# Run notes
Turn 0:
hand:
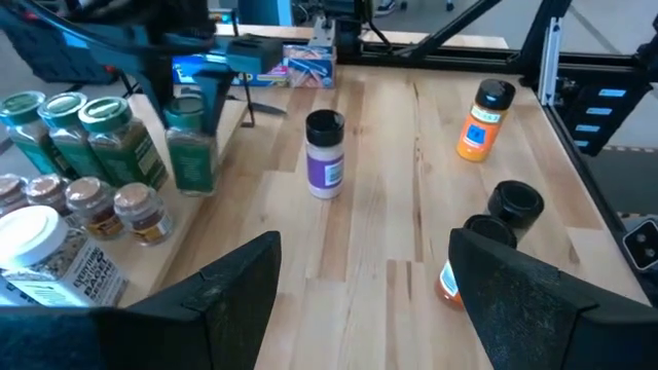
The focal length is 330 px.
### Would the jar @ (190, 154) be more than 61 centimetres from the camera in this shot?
Nope.

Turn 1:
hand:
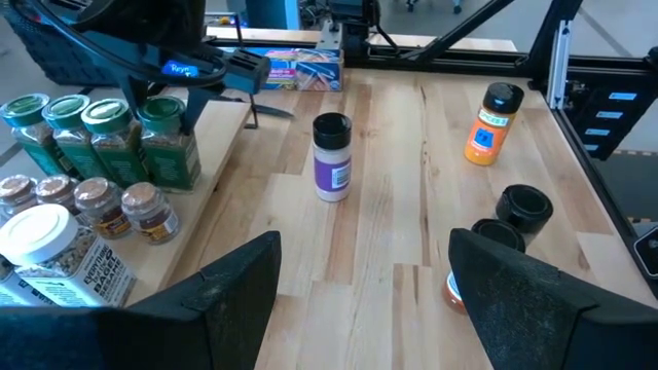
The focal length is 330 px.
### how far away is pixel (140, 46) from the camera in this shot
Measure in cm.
About 23.2 centimetres from the camera.

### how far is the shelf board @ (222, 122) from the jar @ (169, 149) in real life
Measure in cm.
It comes to 16.5 centimetres.

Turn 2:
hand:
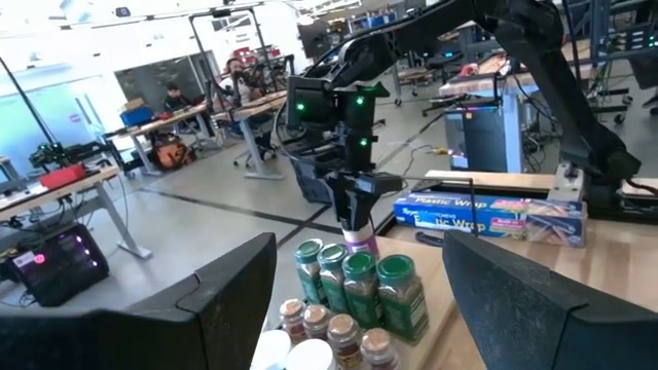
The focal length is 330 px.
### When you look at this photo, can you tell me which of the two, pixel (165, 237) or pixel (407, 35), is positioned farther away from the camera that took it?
The farther one is pixel (165, 237).

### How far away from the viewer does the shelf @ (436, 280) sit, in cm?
It's about 51.0 centimetres away.

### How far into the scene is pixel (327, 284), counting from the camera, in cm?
I'd estimate 45.8 centimetres.

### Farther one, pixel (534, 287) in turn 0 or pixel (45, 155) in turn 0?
Pixel (45, 155) in turn 0 is further away.

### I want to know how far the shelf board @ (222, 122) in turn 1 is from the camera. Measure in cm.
Maybe 49.6 centimetres.

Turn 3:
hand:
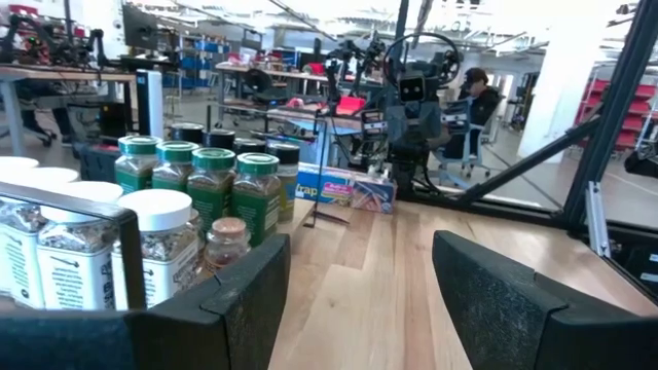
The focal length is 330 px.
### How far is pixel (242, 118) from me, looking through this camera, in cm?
Roughly 487.2 centimetres.

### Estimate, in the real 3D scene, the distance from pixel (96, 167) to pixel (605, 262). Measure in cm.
It comes to 308.5 centimetres.

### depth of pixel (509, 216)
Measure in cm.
I'd say 73.5 centimetres.

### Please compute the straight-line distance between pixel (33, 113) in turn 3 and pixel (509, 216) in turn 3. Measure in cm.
Somewhere around 451.2 centimetres.

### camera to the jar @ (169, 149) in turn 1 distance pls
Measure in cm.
The jar @ (169, 149) in turn 1 sits about 34.2 centimetres away.

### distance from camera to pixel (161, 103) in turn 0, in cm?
31.9 centimetres from the camera.

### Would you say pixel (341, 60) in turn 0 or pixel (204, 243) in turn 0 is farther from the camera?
Pixel (341, 60) in turn 0, I'd say.

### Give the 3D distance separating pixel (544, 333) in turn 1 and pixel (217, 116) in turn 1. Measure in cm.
Approximately 51.0 centimetres.

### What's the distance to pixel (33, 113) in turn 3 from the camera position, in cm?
It's roughly 344.3 centimetres from the lens.

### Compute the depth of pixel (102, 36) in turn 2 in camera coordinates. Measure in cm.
That's 466.0 centimetres.

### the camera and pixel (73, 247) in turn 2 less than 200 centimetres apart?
Nope.

